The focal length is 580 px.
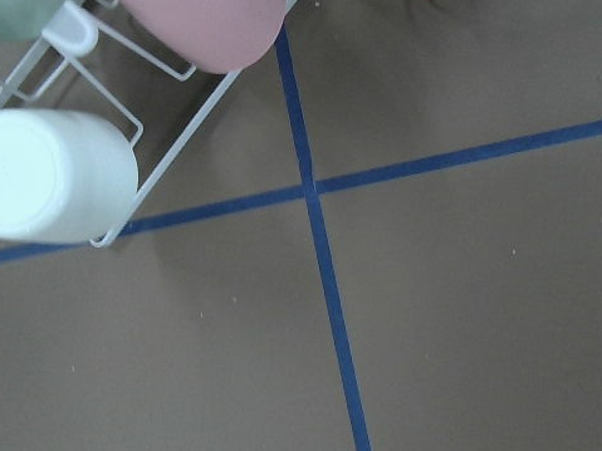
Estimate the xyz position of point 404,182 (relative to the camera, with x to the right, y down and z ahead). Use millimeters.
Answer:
(72, -30, 409)

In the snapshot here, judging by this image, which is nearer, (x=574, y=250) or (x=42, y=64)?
(x=574, y=250)

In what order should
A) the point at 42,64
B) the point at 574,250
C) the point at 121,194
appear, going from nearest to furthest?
1. the point at 121,194
2. the point at 574,250
3. the point at 42,64

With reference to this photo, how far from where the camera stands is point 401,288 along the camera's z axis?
40.7cm

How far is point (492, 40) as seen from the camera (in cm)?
40.6

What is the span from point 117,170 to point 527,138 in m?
0.272

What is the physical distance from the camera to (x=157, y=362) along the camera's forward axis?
41.9 cm

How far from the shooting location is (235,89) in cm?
42.0

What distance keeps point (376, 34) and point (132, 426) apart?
0.329m

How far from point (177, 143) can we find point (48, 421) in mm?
222

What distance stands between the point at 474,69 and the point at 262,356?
0.249m

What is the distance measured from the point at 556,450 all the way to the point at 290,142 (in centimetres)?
27.4

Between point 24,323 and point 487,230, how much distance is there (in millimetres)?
338

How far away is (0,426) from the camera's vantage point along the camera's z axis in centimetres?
42.7

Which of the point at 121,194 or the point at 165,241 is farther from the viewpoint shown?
the point at 165,241

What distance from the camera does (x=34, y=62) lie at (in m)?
0.429

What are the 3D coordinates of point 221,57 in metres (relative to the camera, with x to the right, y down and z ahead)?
(-0.046, -0.098, 0.338)

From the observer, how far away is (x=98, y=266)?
0.424 metres

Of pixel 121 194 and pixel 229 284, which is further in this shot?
pixel 229 284

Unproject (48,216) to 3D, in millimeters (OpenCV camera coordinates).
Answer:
(-114, -4, 262)

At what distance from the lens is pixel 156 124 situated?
423 millimetres

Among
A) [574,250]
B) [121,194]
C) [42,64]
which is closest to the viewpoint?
[121,194]

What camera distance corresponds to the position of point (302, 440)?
409 millimetres
